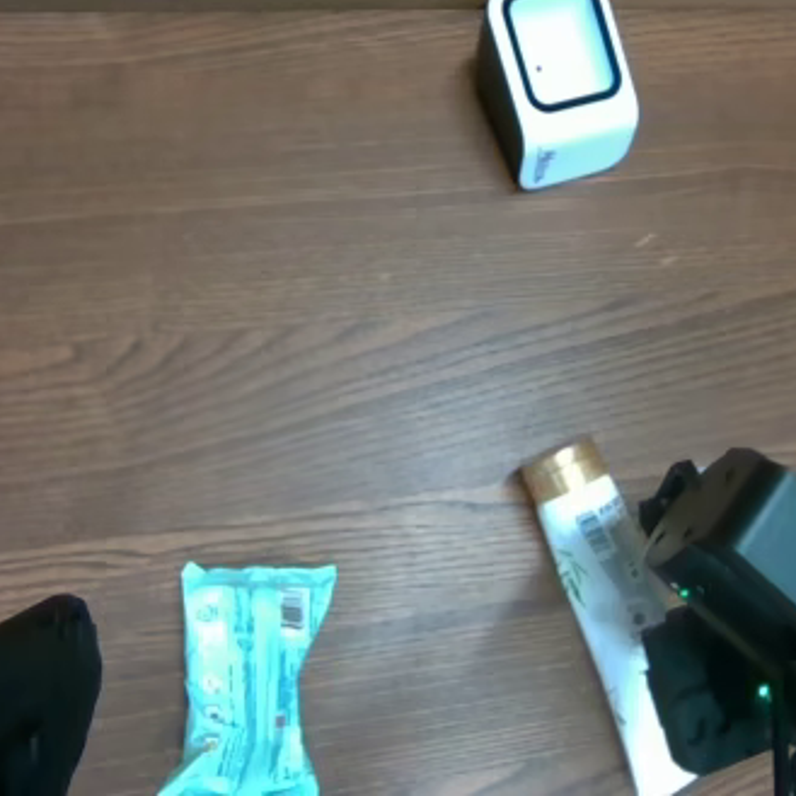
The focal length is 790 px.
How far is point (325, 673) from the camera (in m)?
0.458
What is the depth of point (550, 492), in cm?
49.1
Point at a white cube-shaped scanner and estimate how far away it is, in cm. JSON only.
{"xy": [555, 83], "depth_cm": 52.9}
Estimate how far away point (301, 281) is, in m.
0.529
